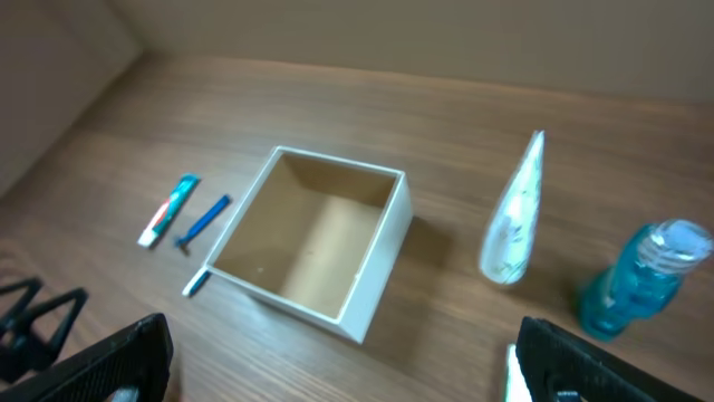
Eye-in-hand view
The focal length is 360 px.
So how far away from us is point <644, 99> in this picture? (Unit: centimeters) Number only.
=> 51.0
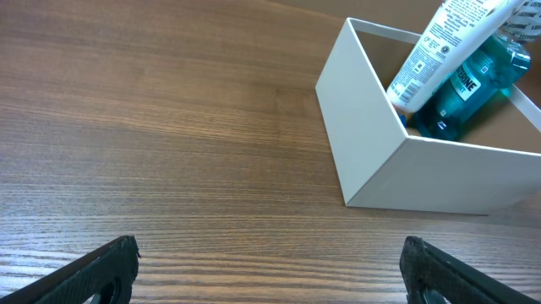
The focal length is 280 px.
So how far away from us is point <413, 249> in this picture? (Unit: centimeters) Number only.
=> 8.7
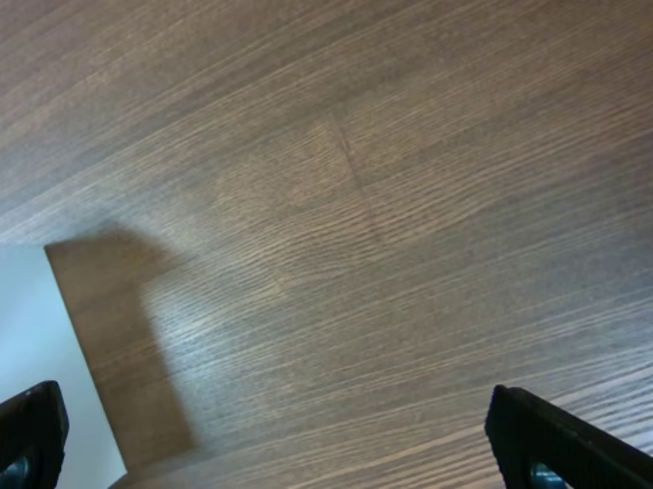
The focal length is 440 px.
So how far away from us is point <412, 405> in this picture? (Unit: centimeters) Number only.
=> 28.7
